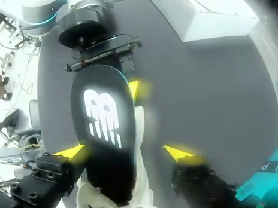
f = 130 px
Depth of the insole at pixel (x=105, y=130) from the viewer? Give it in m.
0.116

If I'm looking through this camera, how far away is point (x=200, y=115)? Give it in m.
0.228

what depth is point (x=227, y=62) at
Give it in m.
0.246

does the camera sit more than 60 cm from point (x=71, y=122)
no

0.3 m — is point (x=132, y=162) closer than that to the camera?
yes

